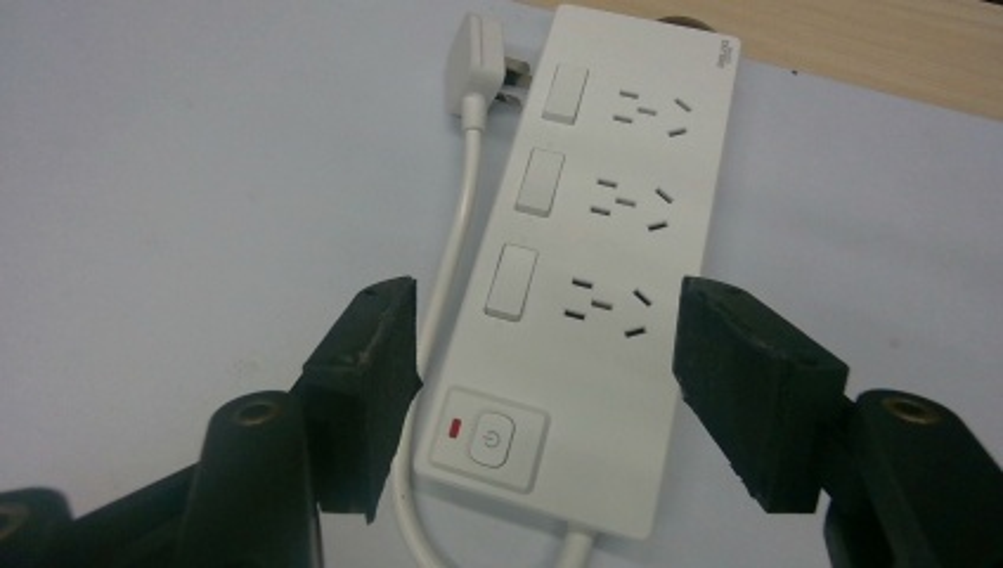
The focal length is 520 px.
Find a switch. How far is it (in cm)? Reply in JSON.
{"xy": [540, 178], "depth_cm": 20.8}
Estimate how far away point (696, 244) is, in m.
0.198
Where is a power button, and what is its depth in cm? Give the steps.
Pixel: (495, 427)
Opposite edges: (484, 465), (500, 415)
Apparent size = sqrt((500 - 484)^2 + (465 - 415)^2) = 52 px
True size: about 1.8 cm
Depth = focal length * true size / apparent size = 520 * 1.8 / 52 = 18.0 cm
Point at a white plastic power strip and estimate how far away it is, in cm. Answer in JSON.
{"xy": [554, 391], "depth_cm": 18.5}
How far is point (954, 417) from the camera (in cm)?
6.4
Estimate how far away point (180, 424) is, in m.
0.212
